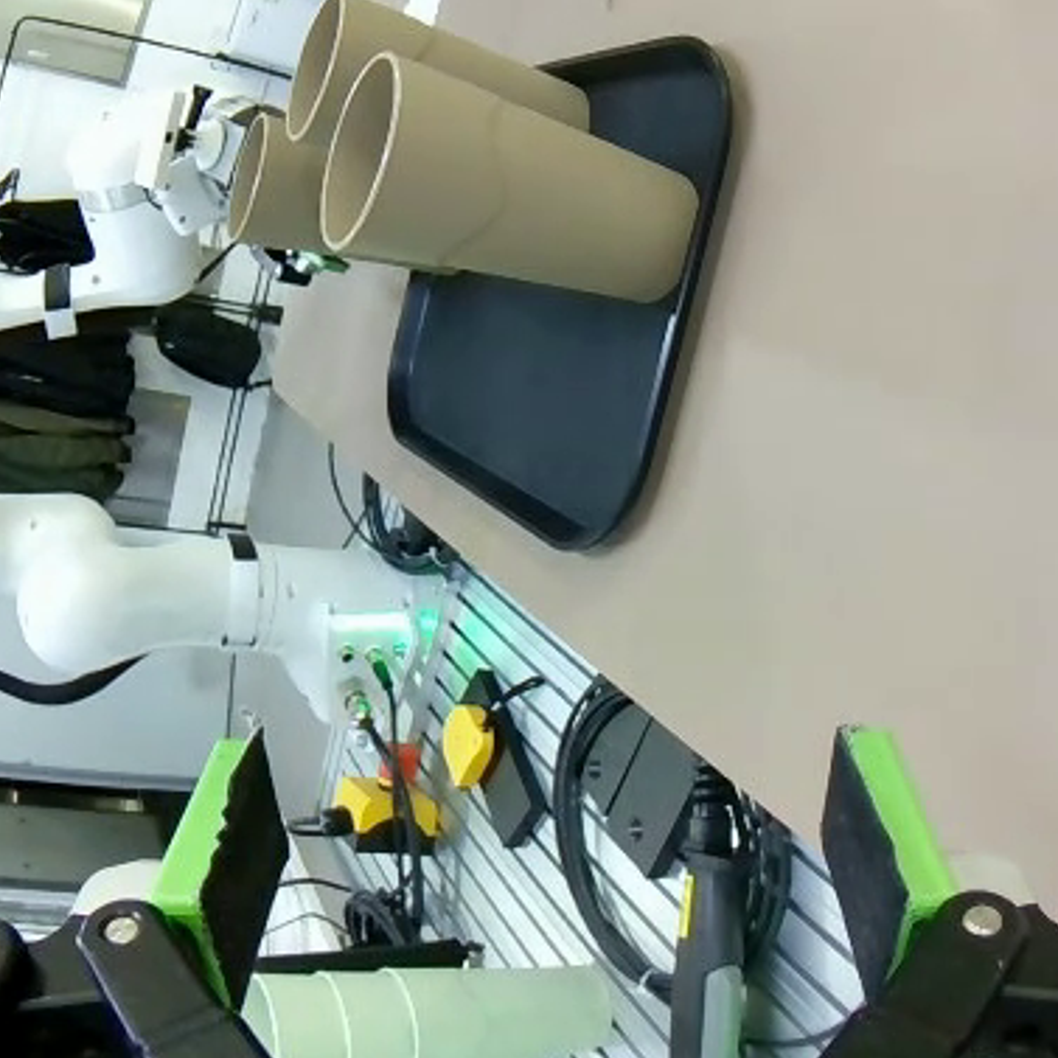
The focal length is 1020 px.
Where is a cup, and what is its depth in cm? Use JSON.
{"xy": [450, 175], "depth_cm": 38.9}
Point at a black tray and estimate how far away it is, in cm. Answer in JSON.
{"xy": [531, 391], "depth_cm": 58.3}
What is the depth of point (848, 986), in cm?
49.6
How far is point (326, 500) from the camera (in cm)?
354.4
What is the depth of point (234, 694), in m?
4.494
